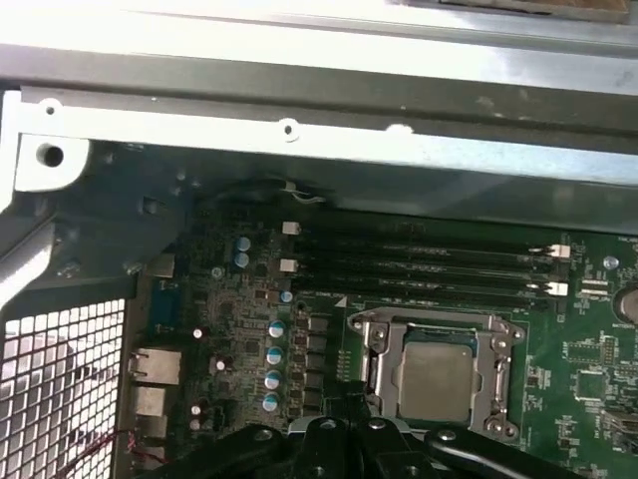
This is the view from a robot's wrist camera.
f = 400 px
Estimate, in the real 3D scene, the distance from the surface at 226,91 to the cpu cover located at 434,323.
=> About 185 millimetres, straight-line.
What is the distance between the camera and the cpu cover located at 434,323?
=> The camera is 226 millimetres from the cpu cover located at 434,323.
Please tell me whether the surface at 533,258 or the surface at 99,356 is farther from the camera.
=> The surface at 533,258 is the farther one.
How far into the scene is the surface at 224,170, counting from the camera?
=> Maybe 161 millimetres.
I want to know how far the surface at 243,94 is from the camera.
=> The camera is 81 millimetres from the surface at 243,94.
